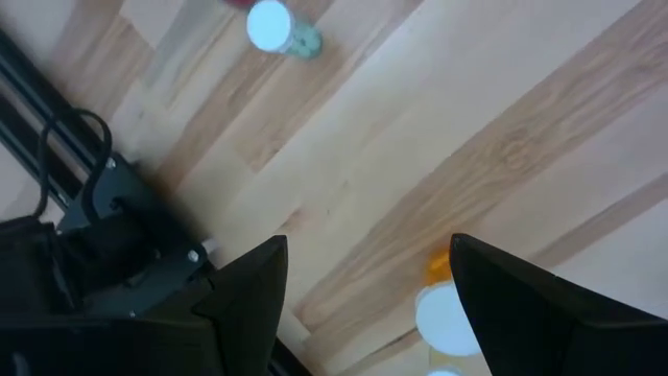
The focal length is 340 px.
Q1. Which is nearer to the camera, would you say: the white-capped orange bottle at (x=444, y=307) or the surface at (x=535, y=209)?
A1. The white-capped orange bottle at (x=444, y=307)

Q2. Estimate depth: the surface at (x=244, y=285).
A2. Roughly 7.1 centimetres

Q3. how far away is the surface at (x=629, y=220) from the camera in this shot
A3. Roughly 21.2 centimetres

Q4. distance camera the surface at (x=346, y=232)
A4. Roughly 26.8 centimetres

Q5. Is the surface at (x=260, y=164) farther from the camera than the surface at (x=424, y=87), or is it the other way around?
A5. The surface at (x=260, y=164)

